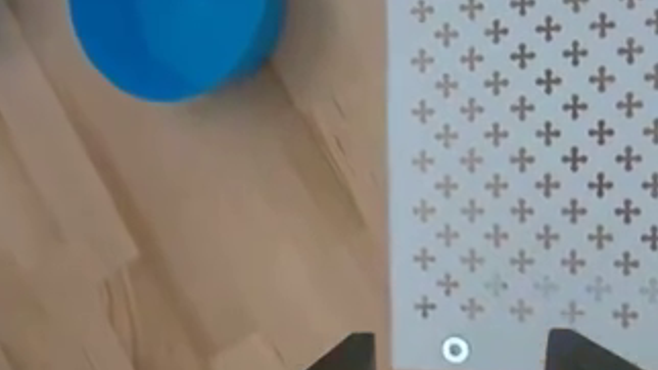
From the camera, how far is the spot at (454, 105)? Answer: 0.211m, roughly.
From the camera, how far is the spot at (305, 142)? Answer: 0.381m, roughly.
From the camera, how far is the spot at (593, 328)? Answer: 0.195m, roughly.
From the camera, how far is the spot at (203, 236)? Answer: 0.408m, roughly.
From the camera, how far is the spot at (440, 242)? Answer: 0.213m, roughly.
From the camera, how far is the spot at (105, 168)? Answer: 0.435m, roughly.
